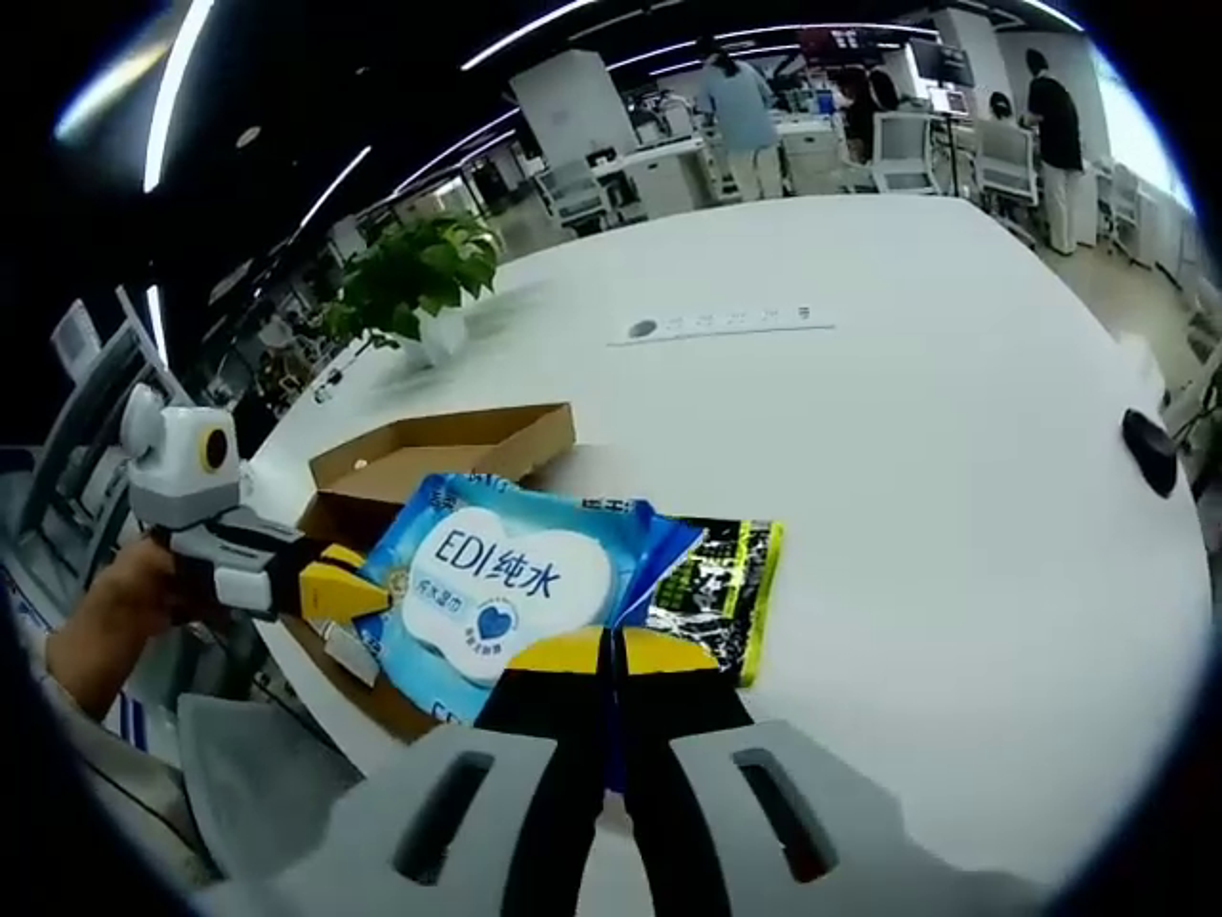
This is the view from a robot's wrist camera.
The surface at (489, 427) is 4 cm above the tabletop.
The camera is 25 cm above the tabletop.
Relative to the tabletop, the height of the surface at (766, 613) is 0 cm.
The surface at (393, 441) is 4 cm above the tabletop.
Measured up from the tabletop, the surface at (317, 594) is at 16 cm.
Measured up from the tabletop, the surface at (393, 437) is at 4 cm.
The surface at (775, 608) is 0 cm above the tabletop.
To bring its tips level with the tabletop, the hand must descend 13 cm.
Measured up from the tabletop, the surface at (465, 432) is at 3 cm.
